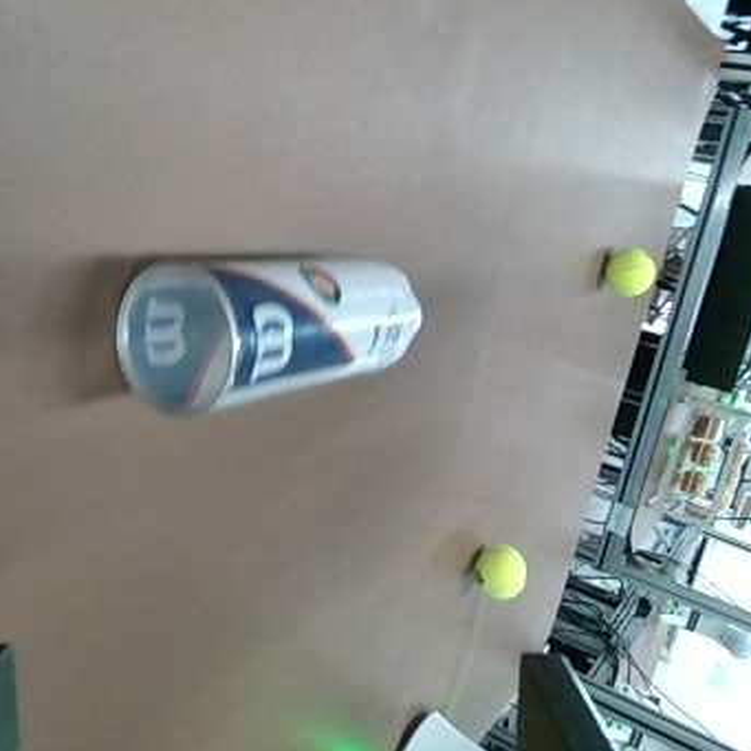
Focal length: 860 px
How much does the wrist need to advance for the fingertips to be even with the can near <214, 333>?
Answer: 10.9 in.
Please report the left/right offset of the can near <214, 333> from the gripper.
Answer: Left by 1.8 in.
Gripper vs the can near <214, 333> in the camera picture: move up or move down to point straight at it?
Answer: Up.
